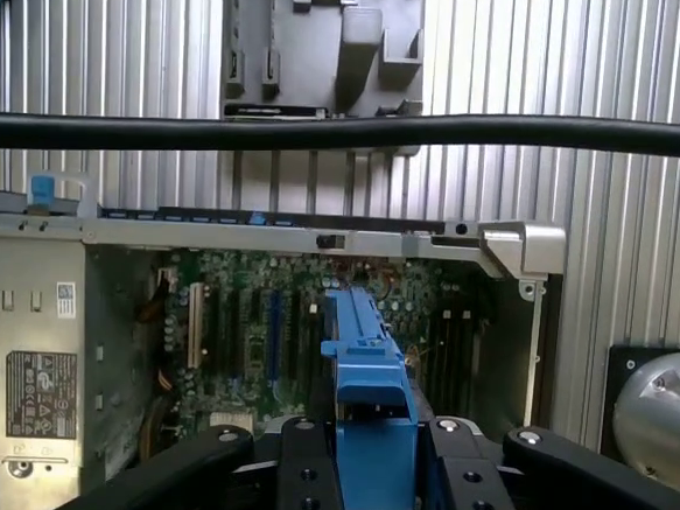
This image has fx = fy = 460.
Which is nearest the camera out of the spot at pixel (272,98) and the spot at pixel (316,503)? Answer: the spot at pixel (316,503)
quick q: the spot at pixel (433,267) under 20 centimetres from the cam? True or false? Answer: false
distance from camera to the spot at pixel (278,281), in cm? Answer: 47.6 centimetres
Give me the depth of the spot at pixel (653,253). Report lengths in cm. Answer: 50.7 centimetres
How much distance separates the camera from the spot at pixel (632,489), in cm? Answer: 8.4 centimetres
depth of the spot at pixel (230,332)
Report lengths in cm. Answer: 47.2 centimetres
